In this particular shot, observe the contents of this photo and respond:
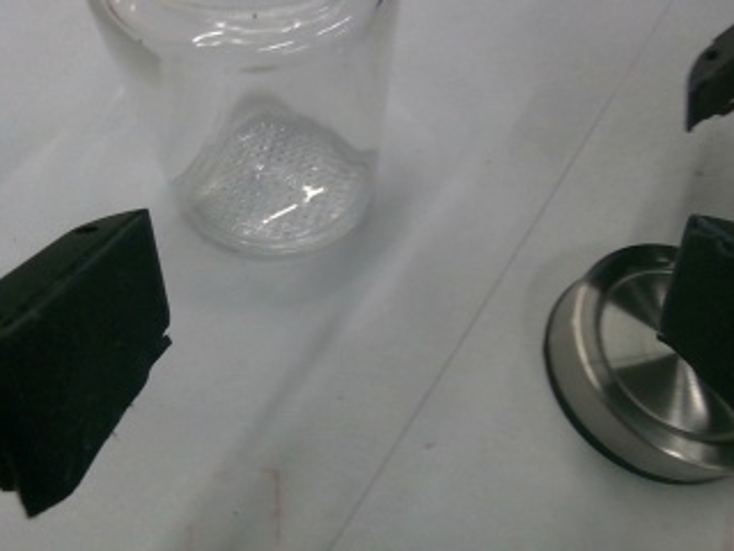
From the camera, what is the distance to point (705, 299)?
6.7 centimetres

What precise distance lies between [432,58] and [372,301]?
12.9cm

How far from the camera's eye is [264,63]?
221 millimetres

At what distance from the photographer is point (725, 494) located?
142 mm

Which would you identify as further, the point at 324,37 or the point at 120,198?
the point at 324,37

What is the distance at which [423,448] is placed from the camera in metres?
0.14

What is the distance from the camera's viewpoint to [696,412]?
13.5 cm

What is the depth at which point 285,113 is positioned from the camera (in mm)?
207

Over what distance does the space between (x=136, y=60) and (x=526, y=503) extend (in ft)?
0.74

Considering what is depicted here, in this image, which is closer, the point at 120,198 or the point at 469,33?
the point at 120,198

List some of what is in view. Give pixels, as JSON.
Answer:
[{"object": "glass jar", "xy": [258, 127]}]

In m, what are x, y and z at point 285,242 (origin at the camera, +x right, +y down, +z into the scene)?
(-0.029, -0.012, 0.176)

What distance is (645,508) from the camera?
139 mm

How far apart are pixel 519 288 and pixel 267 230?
91mm

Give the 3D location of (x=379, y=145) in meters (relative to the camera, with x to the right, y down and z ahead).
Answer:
(0.005, -0.052, 0.201)

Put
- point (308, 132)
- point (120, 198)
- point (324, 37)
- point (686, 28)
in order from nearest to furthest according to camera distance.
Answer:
1. point (120, 198)
2. point (308, 132)
3. point (324, 37)
4. point (686, 28)

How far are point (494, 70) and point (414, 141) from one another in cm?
6.2

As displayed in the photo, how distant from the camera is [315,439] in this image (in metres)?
0.14
